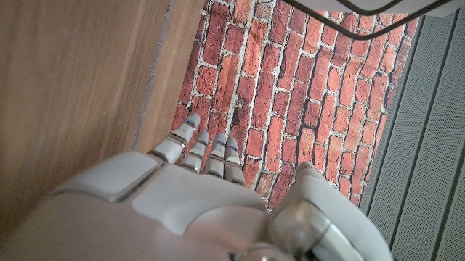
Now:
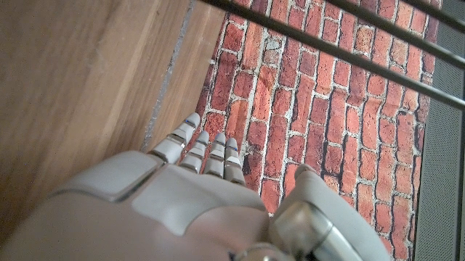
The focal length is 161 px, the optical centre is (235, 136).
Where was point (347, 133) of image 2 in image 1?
[327, 91]
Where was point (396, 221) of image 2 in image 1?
[357, 166]
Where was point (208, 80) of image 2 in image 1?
[200, 32]
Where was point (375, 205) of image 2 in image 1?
[343, 153]
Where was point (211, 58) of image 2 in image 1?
[203, 9]
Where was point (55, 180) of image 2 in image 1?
[102, 86]
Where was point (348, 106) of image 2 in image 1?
[331, 65]
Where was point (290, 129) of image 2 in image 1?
[277, 85]
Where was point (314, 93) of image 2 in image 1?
[301, 52]
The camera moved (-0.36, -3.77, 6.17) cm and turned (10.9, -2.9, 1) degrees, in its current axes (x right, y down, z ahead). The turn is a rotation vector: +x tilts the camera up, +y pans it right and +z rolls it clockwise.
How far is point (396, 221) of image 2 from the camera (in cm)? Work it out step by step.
In image 1: (357, 166)
Lens distortion: small, but non-square pixels can throw off triangulation
Depth: about 53.7 cm
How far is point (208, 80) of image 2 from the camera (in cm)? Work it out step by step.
In image 1: (200, 32)
Lens distortion: small, but non-square pixels can throw off triangulation
Depth: about 50.2 cm
